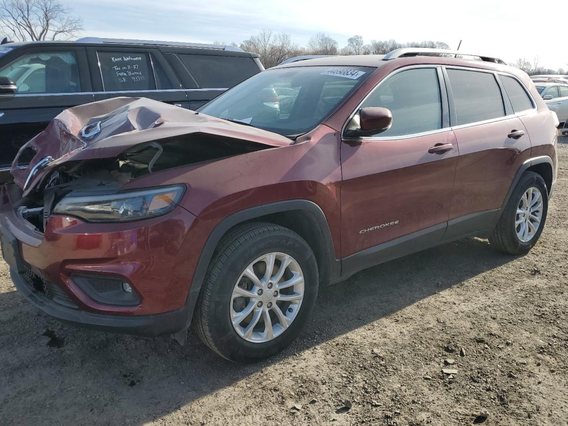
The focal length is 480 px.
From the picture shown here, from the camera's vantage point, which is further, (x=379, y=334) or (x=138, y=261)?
(x=379, y=334)

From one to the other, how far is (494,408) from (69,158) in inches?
98.8

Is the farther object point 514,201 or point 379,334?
point 514,201

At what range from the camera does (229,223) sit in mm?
2499

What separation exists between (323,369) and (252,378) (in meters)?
0.41

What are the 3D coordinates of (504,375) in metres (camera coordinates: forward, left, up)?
(2.73, -1.26, -0.93)

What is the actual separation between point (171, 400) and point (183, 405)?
8 centimetres

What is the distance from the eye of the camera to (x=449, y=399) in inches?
99.5

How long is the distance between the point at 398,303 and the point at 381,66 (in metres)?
1.75

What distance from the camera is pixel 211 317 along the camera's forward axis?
2.52 meters

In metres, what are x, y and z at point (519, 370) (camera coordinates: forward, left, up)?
(2.78, -1.37, -0.91)

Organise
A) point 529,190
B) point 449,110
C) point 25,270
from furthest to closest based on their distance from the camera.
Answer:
point 529,190, point 449,110, point 25,270

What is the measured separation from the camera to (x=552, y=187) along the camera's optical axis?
4733 millimetres

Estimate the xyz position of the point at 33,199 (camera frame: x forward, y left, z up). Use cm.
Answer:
(297, 157, 9)

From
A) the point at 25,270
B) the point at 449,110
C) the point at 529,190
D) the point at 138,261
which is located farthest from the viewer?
the point at 529,190

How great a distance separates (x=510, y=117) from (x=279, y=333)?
9.59 ft

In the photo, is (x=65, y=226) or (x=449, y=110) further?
(x=449, y=110)

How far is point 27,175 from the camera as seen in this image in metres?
2.92

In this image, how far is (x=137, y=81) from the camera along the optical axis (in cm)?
614

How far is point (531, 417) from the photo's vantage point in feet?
7.84

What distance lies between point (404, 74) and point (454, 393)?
7.23ft

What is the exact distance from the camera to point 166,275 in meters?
2.36

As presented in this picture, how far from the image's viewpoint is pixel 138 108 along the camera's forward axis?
115 inches
